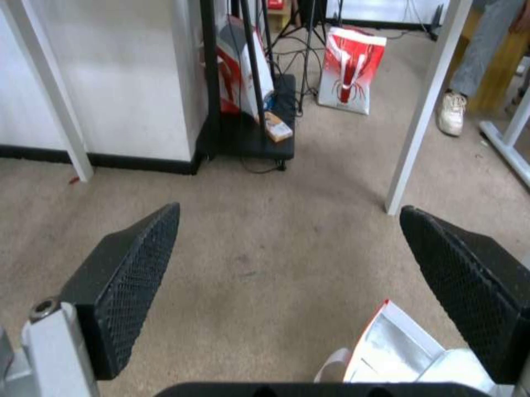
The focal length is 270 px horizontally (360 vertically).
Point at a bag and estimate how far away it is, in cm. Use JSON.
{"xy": [354, 51], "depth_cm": 132.7}
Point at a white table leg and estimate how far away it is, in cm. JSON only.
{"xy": [398, 181], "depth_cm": 91.3}
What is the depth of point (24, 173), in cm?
106.6
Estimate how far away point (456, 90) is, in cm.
140.5
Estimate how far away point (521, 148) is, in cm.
128.6
